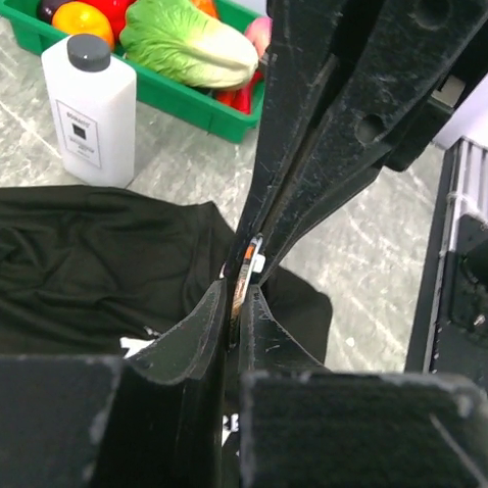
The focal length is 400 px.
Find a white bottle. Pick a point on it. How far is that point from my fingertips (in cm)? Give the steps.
Where the fingertips would meet: at (237, 293), depth ≈ 14.9 cm
White bottle: at (90, 85), depth ≈ 35.1 cm
Ahead = object depth - fingertip depth = 35.1 - 14.9 = 20.2 cm
Right of the fingertips ≈ -13.9 cm
Down from the fingertips ≈ -16.0 cm
Total distance = √(ahead² + right² + down²) = √(20.2² + (-13.9)² + (-16.0)²) = 29.3 cm
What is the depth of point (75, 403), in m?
0.031
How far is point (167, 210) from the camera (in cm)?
47.4
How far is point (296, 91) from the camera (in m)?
0.115
